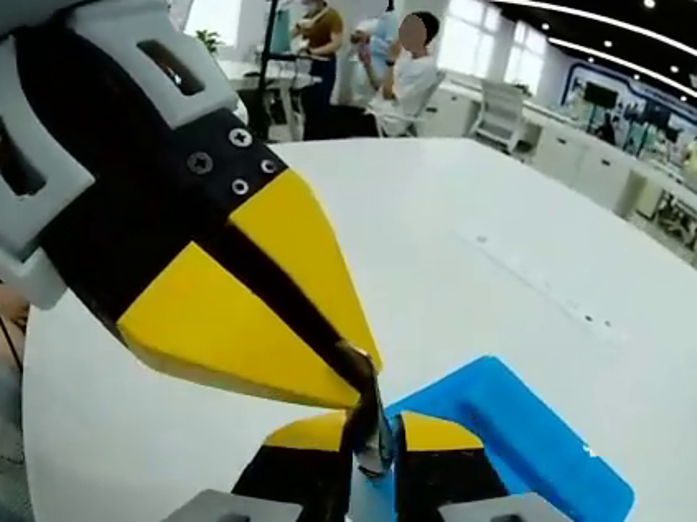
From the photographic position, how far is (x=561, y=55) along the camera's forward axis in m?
4.426

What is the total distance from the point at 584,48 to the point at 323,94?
508.2cm

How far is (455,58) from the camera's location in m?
4.209

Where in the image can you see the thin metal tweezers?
[369,420]

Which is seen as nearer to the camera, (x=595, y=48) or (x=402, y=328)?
(x=402, y=328)

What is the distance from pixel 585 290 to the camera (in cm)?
42.3

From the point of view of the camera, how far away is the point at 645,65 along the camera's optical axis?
3266 mm

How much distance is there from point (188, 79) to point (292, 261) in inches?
2.18

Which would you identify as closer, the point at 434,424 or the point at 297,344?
the point at 297,344

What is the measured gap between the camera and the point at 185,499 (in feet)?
0.560

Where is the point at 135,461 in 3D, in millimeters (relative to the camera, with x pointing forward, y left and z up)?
(182, 152, -144)

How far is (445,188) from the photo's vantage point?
654 mm

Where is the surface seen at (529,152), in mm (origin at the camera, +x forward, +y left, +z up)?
(2340, -1399, 833)

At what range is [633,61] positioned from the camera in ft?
11.233

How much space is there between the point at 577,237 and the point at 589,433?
0.448 meters

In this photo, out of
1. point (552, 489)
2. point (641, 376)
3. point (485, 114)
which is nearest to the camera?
point (552, 489)

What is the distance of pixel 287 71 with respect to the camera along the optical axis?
1915mm

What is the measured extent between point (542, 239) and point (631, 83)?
584.7 centimetres
